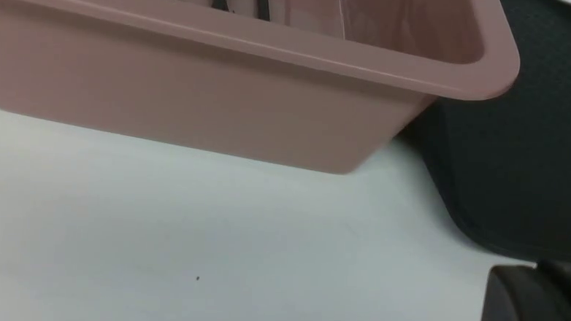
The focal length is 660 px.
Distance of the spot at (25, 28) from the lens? Maybe 21.3 cm.
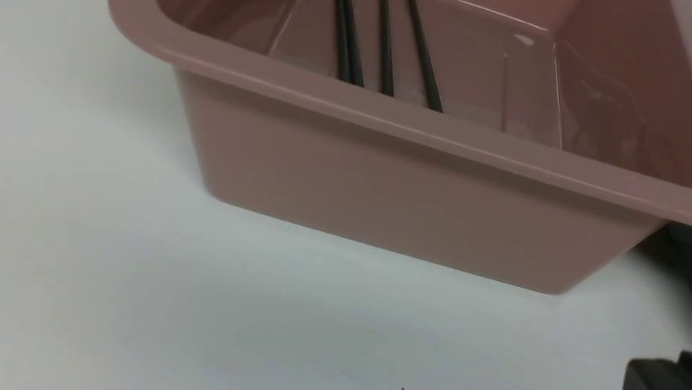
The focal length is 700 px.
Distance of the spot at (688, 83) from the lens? Maybe 27.9 cm.
